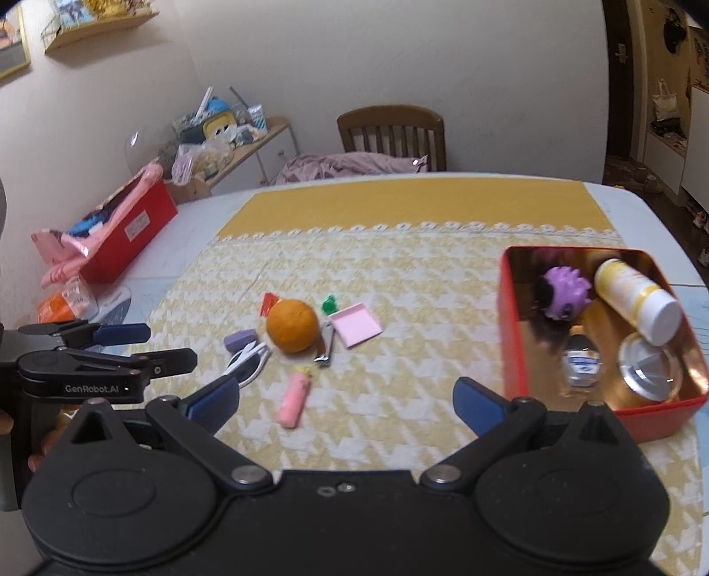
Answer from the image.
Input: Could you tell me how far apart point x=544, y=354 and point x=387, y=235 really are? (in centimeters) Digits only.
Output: 26.9
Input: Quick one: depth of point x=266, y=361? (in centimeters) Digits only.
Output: 33.9
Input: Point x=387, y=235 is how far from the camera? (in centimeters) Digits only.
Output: 45.5
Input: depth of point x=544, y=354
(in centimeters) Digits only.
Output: 26.7
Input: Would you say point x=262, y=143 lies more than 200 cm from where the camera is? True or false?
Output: False
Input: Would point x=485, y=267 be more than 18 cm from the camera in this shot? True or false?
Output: True
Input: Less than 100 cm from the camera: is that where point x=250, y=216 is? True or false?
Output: True
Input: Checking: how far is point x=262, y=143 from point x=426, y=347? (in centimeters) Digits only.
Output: 99.4
